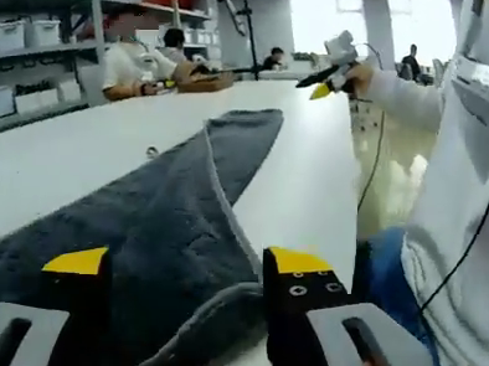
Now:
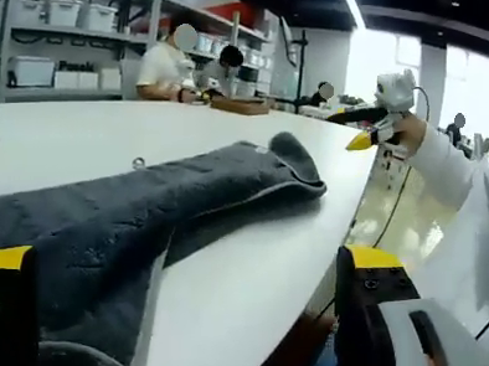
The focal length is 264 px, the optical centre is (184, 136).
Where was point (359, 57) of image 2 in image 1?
[301, 14]
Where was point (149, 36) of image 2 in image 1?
[97, 40]
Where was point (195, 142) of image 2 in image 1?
[185, 123]
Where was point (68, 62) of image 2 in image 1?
[25, 85]
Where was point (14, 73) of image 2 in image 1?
out of view
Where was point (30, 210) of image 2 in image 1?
[83, 218]
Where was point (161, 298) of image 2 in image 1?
[249, 242]
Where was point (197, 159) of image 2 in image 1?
[200, 135]
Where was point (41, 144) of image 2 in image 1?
[46, 162]
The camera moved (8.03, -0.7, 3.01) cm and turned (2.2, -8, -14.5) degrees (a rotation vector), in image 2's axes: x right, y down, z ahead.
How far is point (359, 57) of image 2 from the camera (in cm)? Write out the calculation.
Match in image 1: (301, 14)
Lens distortion: too large to triangulate
Depth ≈ 498.9 cm
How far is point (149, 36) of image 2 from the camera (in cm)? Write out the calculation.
Match in image 1: (97, 40)
Lens distortion: too large to triangulate
Depth ≈ 266.6 cm
